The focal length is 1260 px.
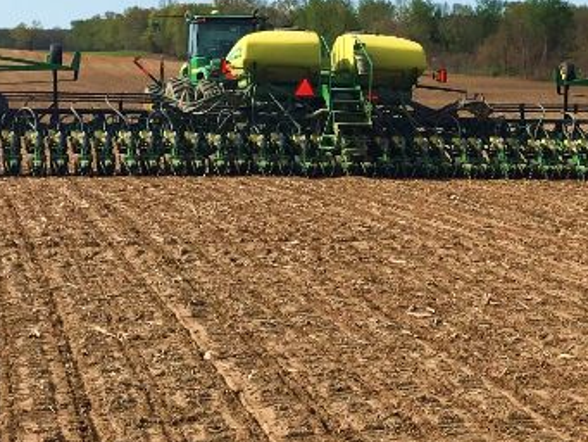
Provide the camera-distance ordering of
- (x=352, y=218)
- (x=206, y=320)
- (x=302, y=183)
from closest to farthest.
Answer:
(x=206, y=320), (x=352, y=218), (x=302, y=183)

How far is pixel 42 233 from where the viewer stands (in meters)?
11.2

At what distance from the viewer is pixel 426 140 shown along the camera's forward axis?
17.0 m

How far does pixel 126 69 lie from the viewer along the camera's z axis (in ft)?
201

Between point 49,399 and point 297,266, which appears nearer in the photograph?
point 49,399

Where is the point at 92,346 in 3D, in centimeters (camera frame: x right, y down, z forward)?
(-114, 70, 717)

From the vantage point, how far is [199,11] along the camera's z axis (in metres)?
20.5

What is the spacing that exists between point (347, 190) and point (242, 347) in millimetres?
7870

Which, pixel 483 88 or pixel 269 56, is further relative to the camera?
pixel 483 88

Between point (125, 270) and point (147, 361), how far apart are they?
2.71 metres

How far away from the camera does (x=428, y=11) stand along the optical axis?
78.8 m

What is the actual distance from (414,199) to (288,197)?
1.44m

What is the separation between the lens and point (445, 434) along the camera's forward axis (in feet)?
18.7

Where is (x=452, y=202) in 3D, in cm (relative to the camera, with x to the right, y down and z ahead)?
(177, -20, 1397)

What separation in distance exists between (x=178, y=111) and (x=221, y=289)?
9.62 meters

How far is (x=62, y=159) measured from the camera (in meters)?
16.0

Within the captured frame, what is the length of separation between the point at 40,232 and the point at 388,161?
667 centimetres

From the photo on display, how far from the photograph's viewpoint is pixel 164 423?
5.80 m

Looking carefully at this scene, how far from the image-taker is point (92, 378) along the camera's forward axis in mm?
6509

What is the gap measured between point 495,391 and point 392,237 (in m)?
5.00

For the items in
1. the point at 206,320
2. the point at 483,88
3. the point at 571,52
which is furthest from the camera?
the point at 571,52

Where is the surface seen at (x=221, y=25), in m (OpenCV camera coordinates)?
(-1.12, -3.03, 19.34)

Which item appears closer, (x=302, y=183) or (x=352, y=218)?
(x=352, y=218)
